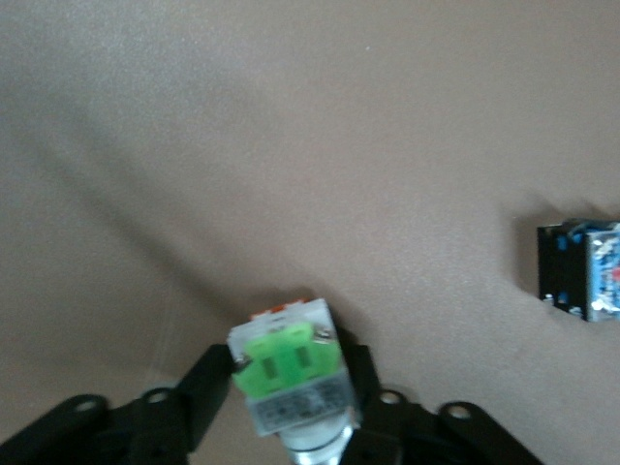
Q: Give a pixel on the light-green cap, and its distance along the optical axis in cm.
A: (289, 379), 12.2 centimeters
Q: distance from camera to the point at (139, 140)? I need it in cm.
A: 14.0 centimeters
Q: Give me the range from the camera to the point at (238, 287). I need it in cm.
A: 14.9 centimeters
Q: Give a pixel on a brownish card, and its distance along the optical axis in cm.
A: I can't tell, because I don't see any brownish card.
